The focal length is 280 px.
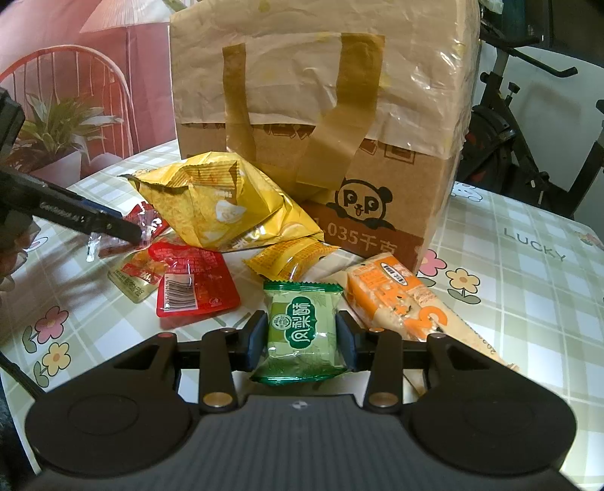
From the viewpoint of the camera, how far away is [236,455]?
0.130 ft

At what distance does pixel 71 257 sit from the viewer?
22.8cm

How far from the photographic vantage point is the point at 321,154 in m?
0.165

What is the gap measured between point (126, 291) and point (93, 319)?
38mm

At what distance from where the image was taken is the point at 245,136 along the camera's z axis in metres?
0.224

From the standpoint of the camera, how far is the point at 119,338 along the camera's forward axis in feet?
0.512

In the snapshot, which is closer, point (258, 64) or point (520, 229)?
point (258, 64)

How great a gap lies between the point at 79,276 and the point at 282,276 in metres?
0.195

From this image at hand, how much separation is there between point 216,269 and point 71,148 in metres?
0.519

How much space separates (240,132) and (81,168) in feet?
1.599

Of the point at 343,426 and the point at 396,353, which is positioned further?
the point at 396,353

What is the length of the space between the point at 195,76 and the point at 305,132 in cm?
14.0

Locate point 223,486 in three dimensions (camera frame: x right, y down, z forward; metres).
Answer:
(-0.012, 0.038, 0.032)

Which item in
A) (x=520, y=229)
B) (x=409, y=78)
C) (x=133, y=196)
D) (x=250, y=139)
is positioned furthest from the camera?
(x=133, y=196)

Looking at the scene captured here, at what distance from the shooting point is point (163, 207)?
18.5 centimetres

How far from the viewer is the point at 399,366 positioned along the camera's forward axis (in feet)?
0.230

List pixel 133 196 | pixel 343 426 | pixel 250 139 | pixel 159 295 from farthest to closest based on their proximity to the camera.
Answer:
pixel 133 196 → pixel 250 139 → pixel 159 295 → pixel 343 426

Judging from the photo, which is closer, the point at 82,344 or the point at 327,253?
the point at 82,344

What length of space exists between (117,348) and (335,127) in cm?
20.1

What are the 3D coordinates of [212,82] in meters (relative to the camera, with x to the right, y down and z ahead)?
(-0.080, -0.153, 0.216)

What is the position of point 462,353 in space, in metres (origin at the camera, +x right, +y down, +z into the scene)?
(0.050, 0.032, 0.073)

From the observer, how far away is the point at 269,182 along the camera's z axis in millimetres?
201

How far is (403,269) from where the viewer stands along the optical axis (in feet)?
0.553
